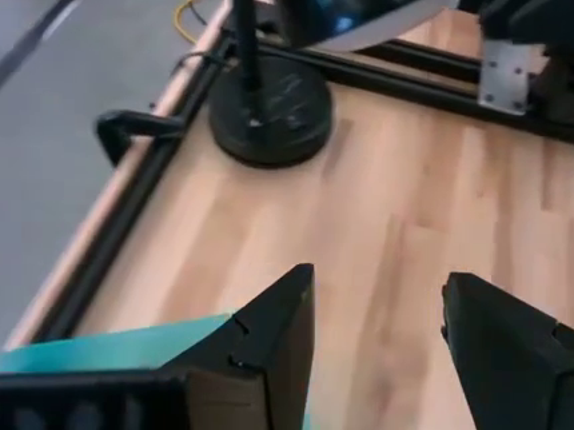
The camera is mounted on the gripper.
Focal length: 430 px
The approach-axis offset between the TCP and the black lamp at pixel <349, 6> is 129 millimeters.
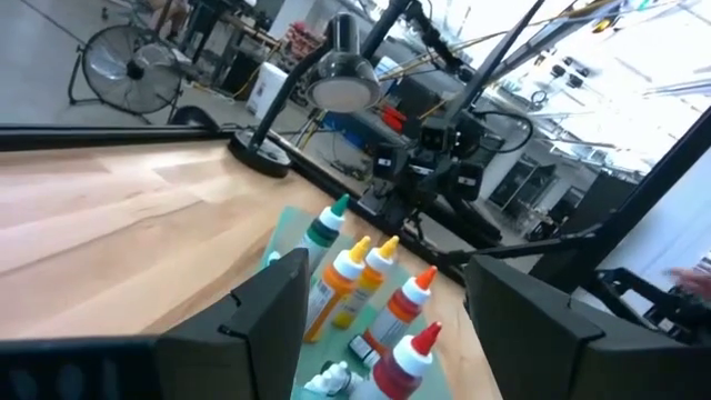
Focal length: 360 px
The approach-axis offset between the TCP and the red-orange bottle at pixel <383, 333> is 170 millimeters.
